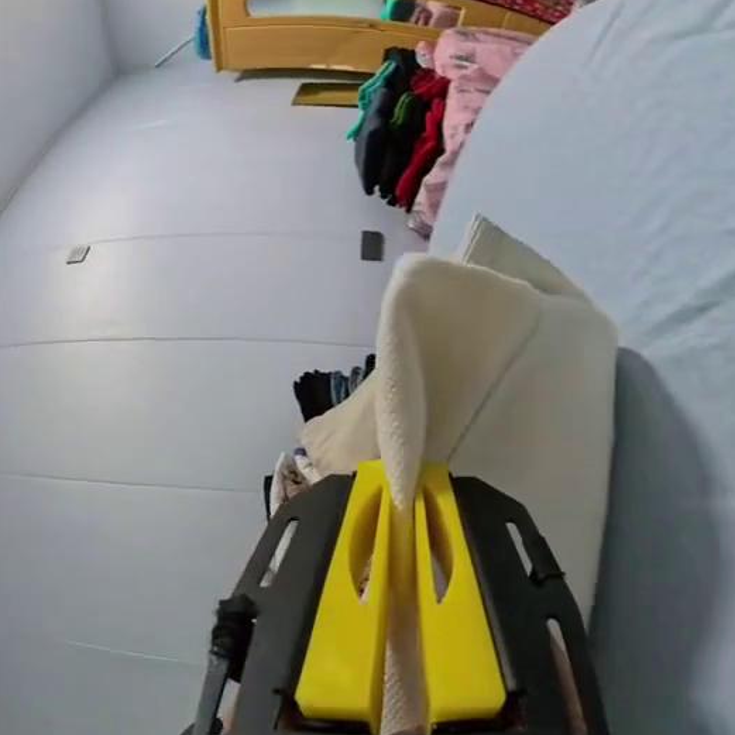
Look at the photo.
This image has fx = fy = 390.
Operator: Could you estimate how far the spot at (346, 394) is from the camera? In millimetres, please.
Robot: Around 1021 mm.
Operator: Looking at this photo, what's the depth of the spot at (257, 337)? In millimetres, please.
Robot: Around 1478 mm.
Operator: Distance of the spot at (576, 198) from the lens? In millimetres, please.
Robot: Around 324 mm.
